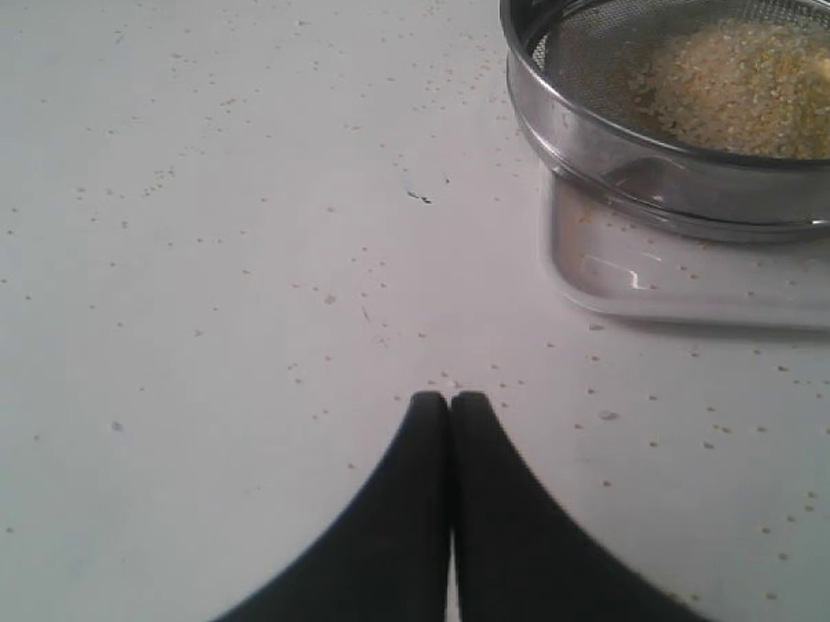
Operator: Looking at a transparency of this image from its reverse side, is the sieve at pixel [582, 22] to the left or right?
(a) left
(b) right
Robot: (a) left
Operator: To centre the white tray at pixel [620, 267] in a zoomed-in view, which direction should the view window pan, left or right?
(a) left
(b) right
Robot: (b) right
Operator: If the camera swivels sideways, in which direction, right or left, does the white tray at pixel [620, 267] get centred before it is lost?
(a) right
(b) left
Robot: (a) right
